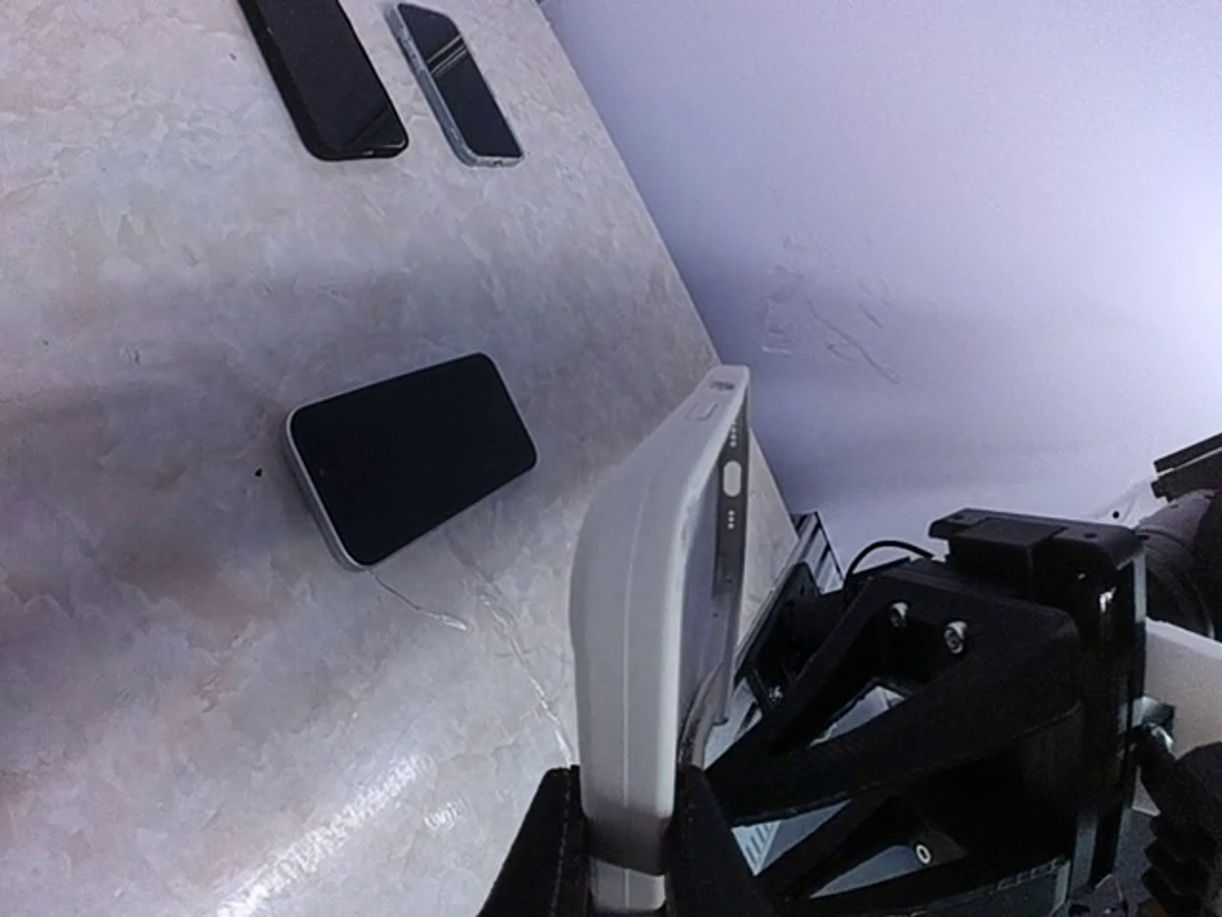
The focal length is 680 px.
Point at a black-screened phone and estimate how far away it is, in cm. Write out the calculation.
Location: (411, 455)
Edge pixels: (377, 382), (444, 521)
Apparent size = √((444 - 377)² + (521 - 382)²) = 154 px
Physical size ≈ 7.0 cm
Distance from the camera = focal length × physical size / apparent size = 680 × 7.0 / 154 = 30.9 cm
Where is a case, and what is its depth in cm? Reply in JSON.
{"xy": [669, 593], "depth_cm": 6.8}
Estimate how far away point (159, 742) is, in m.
0.168
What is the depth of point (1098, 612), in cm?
11.4
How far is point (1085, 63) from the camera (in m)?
0.480
